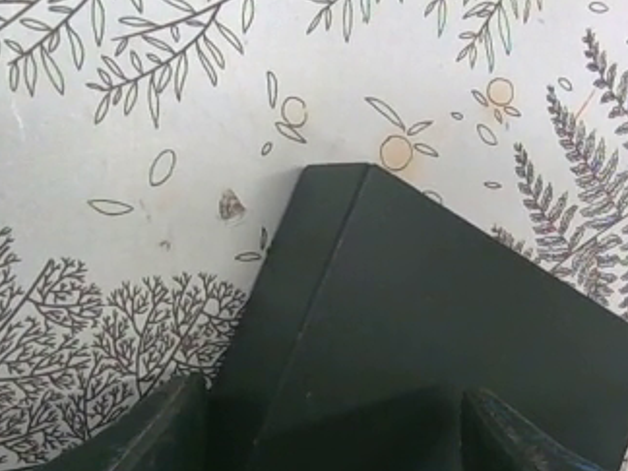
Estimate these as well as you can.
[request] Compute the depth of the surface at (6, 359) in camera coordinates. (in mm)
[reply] The surface at (6, 359) sits about 133 mm away.
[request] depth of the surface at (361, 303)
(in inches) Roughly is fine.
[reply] The depth is 5 in.
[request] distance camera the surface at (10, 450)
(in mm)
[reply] Roughly 134 mm.
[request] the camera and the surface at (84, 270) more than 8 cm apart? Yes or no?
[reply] Yes
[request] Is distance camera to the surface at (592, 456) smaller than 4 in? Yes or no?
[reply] No
